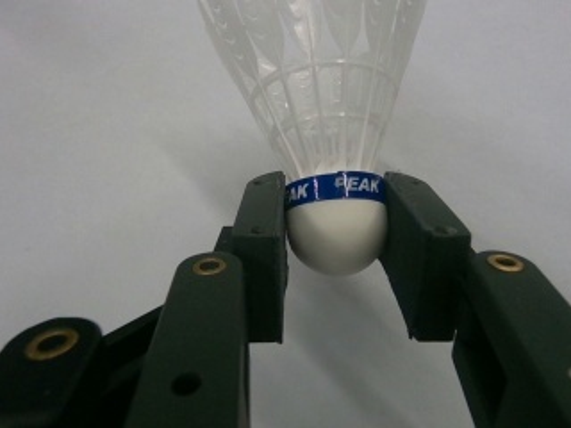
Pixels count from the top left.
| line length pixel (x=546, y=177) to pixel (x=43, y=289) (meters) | 0.19 |
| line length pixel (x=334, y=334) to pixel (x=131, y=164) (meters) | 0.11 |
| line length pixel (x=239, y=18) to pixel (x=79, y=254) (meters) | 0.10 |
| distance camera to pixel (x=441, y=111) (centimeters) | 16 |
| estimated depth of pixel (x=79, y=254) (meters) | 0.15 |
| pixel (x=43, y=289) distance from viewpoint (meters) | 0.14 |
